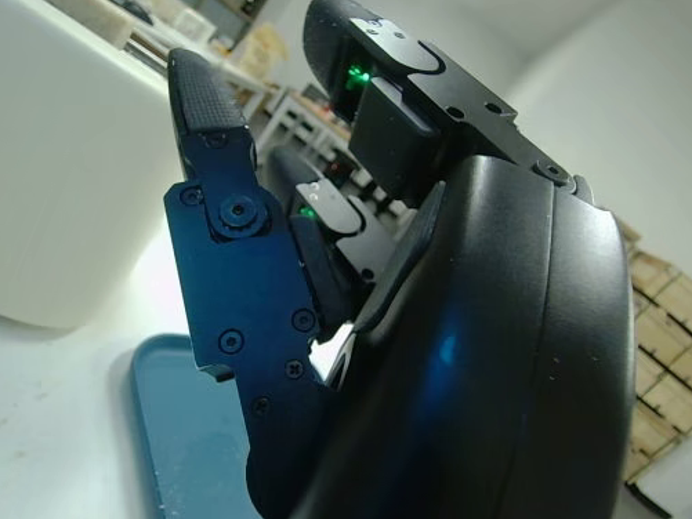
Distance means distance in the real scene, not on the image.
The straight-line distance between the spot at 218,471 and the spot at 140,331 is 110 mm.
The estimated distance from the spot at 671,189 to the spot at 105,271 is 4323 mm.
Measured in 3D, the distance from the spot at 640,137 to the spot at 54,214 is 4347 mm.
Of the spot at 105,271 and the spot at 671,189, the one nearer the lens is the spot at 105,271.
